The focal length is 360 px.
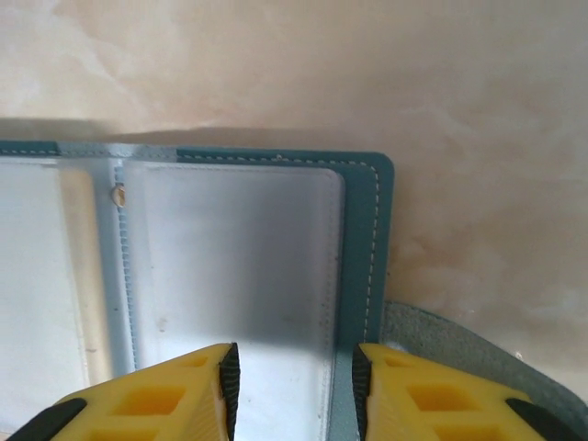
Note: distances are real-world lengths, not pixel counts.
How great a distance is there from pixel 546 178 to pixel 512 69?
0.03 meters

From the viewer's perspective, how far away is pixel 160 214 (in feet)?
0.32

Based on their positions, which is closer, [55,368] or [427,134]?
[427,134]

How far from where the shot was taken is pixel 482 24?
0.270ft

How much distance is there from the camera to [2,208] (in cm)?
10.7

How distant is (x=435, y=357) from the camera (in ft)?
0.29

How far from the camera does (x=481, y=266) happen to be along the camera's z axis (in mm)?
94

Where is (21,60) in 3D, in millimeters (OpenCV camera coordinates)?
(-83, -50, 109)

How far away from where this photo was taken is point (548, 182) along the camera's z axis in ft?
0.28

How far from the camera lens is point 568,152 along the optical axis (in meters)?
0.08

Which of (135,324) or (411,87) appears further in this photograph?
(135,324)

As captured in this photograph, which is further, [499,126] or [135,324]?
[135,324]

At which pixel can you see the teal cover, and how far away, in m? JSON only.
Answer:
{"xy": [367, 231], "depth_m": 0.091}

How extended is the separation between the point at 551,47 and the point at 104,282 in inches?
5.17

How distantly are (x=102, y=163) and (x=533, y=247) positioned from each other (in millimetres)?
118

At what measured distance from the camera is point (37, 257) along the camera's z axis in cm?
10.8

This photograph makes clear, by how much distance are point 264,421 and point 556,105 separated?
0.375 feet

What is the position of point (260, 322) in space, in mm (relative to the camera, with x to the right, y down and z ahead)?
(-9, 27, 98)
